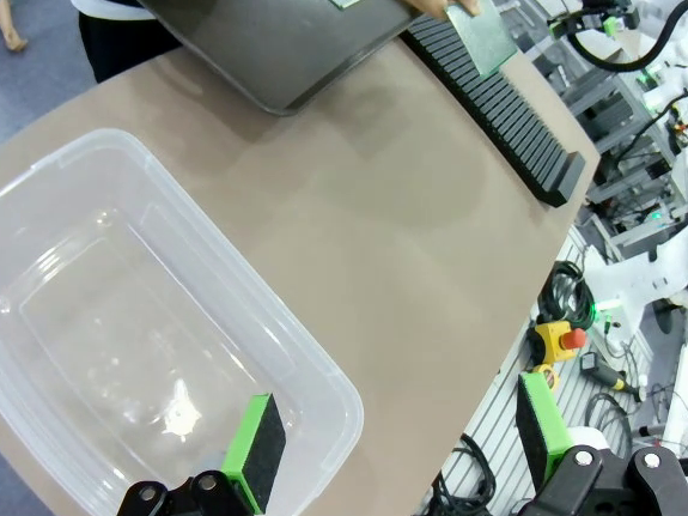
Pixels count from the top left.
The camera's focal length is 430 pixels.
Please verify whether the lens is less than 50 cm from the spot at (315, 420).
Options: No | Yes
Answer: Yes
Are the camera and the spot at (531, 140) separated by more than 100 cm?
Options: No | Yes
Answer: No
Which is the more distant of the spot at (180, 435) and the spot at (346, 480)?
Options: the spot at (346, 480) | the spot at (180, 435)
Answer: the spot at (346, 480)
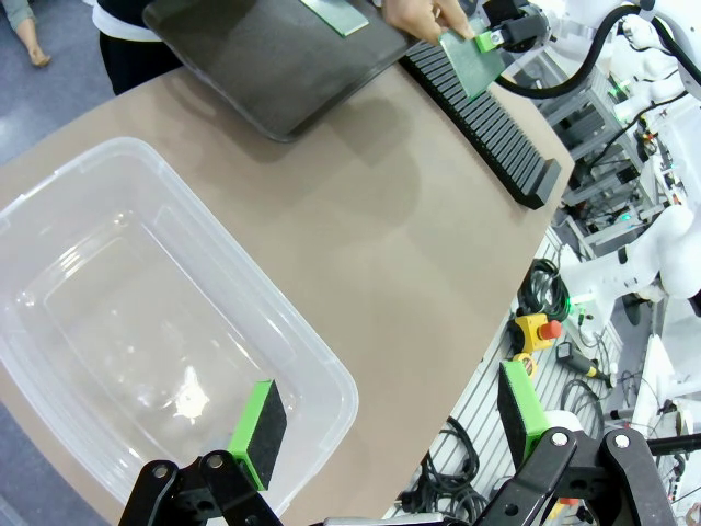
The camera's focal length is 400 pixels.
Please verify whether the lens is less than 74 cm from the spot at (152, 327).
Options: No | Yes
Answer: Yes
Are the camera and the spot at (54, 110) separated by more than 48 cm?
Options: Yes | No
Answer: Yes
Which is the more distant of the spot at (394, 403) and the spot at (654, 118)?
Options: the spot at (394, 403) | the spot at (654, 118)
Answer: the spot at (654, 118)
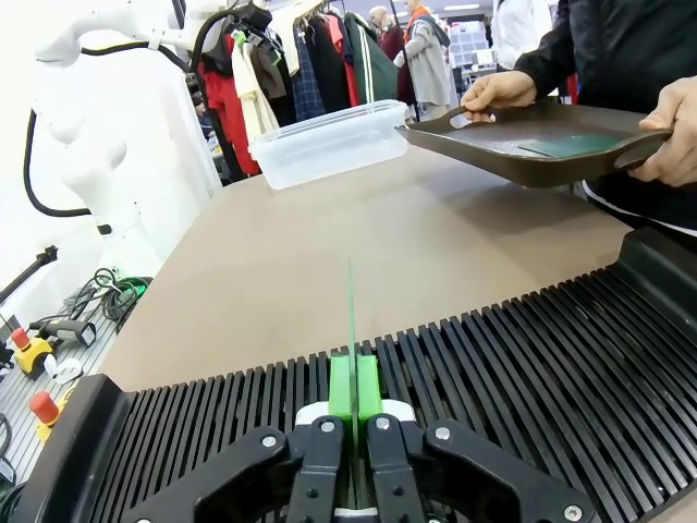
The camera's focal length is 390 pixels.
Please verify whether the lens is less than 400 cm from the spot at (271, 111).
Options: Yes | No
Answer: Yes
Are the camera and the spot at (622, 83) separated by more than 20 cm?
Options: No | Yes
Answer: Yes
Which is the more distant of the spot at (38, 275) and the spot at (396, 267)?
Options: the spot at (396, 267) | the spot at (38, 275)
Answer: the spot at (38, 275)
